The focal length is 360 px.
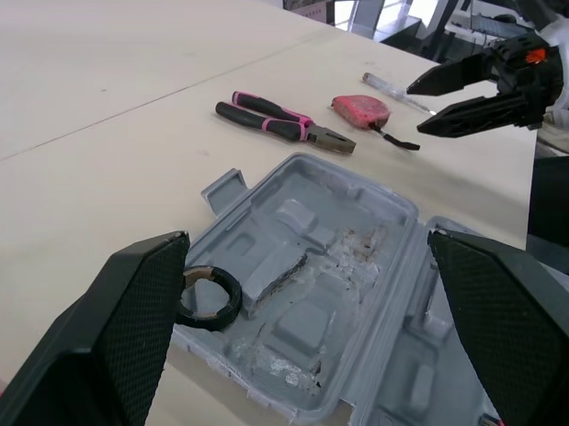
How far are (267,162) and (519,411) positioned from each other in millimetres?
303

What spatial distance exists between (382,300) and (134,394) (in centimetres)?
18.7

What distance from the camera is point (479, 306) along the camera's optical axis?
0.079 meters

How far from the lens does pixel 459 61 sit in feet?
1.149

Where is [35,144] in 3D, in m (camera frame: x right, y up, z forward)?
(-0.217, 0.060, 0.310)

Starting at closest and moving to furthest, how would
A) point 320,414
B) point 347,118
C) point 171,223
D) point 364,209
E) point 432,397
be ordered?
point 320,414 → point 432,397 → point 171,223 → point 364,209 → point 347,118

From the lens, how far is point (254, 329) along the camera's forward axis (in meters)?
0.208

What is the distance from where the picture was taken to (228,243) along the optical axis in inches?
9.77

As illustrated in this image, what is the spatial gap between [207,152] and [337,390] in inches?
9.50

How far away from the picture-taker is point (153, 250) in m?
0.081

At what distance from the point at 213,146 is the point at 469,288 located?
306 mm

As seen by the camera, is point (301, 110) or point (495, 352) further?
point (301, 110)

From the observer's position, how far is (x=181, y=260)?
0.317 ft

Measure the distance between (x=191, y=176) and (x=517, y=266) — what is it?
0.911 feet

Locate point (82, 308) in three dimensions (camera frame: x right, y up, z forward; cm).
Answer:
(-3.5, -1.7, 6.2)

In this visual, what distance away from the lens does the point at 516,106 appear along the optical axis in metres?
0.302

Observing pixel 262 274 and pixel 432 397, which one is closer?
pixel 432 397

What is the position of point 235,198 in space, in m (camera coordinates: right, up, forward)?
(-0.037, 0.011, 0.271)

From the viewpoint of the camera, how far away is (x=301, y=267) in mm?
248

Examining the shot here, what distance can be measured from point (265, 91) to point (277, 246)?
0.920ft

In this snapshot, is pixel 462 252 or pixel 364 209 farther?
pixel 364 209

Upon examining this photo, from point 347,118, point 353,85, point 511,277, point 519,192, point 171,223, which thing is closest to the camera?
point 511,277

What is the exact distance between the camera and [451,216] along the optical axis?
33.7 centimetres
